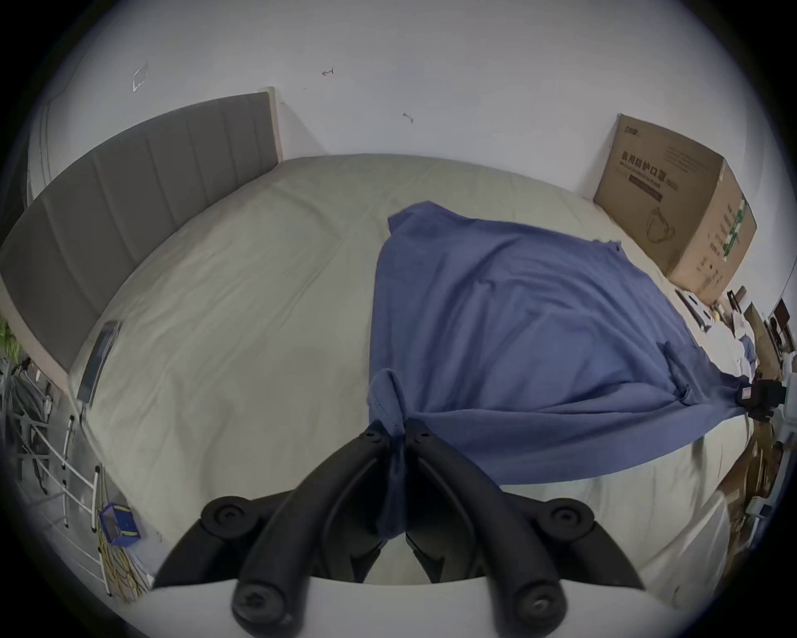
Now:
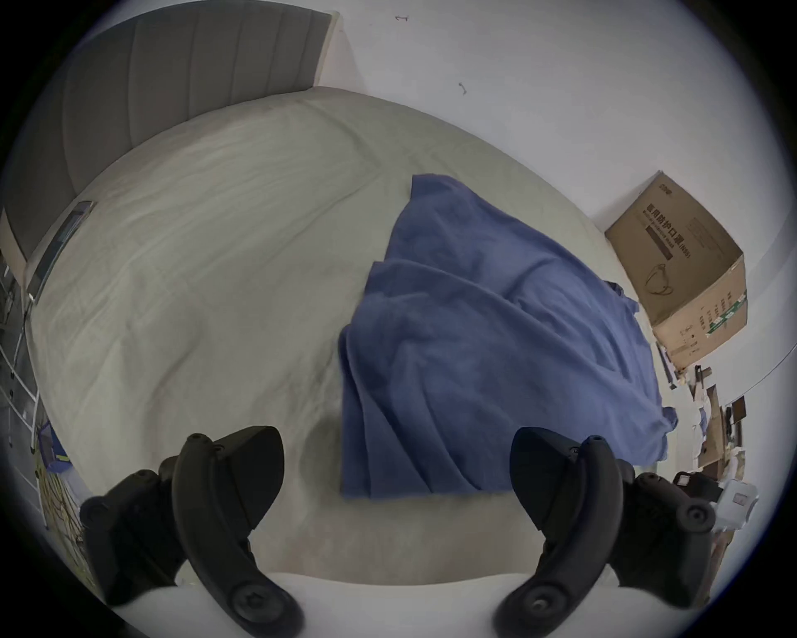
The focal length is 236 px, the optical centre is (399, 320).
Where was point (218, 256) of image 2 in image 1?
[234, 358]
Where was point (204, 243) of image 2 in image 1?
[221, 349]
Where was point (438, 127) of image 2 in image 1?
[396, 164]
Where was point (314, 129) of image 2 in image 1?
[282, 217]
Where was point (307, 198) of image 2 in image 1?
[288, 290]
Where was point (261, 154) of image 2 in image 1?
[245, 258]
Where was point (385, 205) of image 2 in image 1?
[352, 274]
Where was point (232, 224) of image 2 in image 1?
[237, 330]
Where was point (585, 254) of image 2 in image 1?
[569, 231]
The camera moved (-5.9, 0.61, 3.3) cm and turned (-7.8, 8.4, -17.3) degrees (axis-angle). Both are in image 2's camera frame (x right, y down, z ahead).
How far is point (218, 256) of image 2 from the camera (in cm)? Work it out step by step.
In image 1: (234, 358)
Lens distortion: too large to triangulate
Depth by eye ≈ 14.2 cm
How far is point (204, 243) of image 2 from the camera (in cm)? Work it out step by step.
In image 1: (221, 349)
Lens distortion: too large to triangulate
Depth by eye ≈ 14.3 cm
